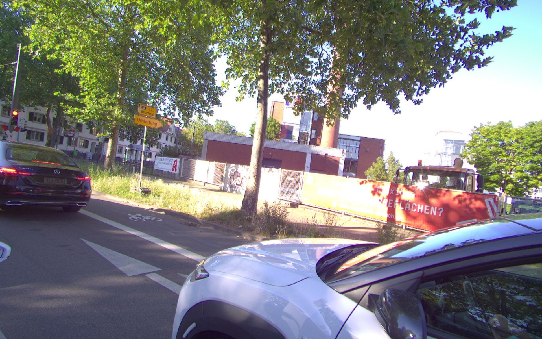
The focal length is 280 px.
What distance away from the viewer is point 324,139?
180 ft

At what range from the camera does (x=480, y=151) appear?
24.6 m

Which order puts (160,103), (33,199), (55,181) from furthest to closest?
(160,103), (55,181), (33,199)

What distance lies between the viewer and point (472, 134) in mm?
26364

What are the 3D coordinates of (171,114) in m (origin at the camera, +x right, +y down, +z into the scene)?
(-7.27, -4.30, 20.03)

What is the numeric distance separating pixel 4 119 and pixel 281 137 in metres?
45.1

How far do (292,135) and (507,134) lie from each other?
113ft

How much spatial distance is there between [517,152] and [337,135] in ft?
106

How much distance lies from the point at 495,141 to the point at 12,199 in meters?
30.9

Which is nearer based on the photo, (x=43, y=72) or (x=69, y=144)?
(x=43, y=72)

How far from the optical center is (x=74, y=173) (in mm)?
5892

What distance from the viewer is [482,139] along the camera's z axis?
25070 millimetres

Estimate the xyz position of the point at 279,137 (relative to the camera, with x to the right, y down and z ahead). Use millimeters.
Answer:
(1371, -7231, 52485)

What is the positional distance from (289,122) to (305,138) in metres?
7.95

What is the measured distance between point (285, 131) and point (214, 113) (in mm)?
36760

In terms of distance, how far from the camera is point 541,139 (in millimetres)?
22637

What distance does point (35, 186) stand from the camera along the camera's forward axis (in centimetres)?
532

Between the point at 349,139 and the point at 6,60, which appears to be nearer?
the point at 6,60

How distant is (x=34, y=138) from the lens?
47.7 metres

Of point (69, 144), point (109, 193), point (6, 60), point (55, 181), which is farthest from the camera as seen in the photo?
point (69, 144)

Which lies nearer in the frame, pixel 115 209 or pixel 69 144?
pixel 115 209

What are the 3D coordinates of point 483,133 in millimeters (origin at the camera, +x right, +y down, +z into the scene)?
(19249, -3799, 25436)

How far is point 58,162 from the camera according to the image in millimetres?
5995
